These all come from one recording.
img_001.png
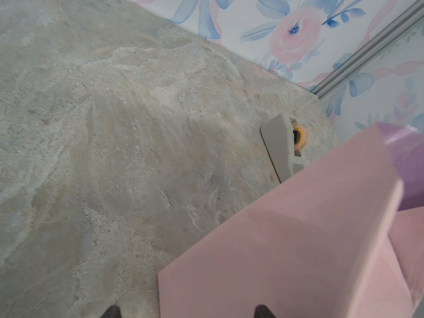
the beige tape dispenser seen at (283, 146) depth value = 38.6 cm
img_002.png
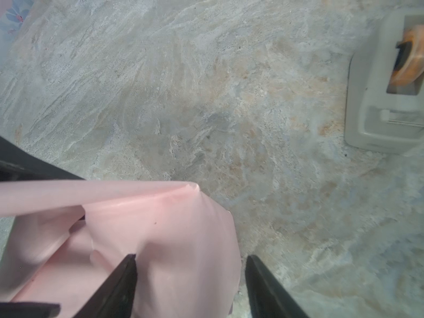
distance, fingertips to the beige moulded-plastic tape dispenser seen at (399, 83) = 23.4 cm
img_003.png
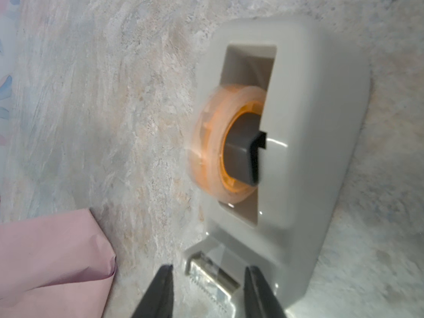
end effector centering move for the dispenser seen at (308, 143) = right 3.5 cm, up 4.6 cm
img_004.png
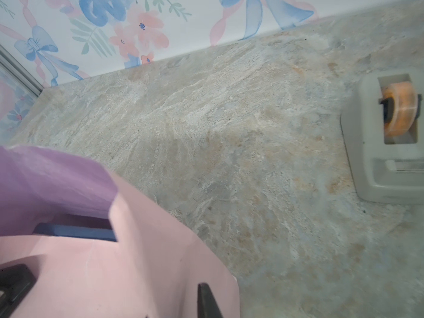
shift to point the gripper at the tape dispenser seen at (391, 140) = right 19.3 cm, up 3.4 cm
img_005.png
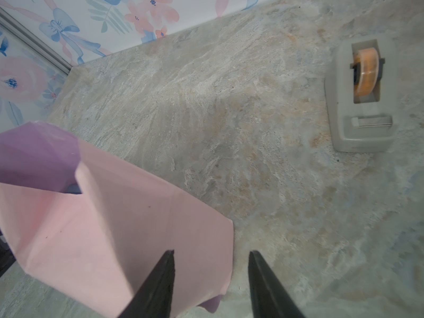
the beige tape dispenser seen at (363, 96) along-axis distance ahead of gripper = 13.4 cm
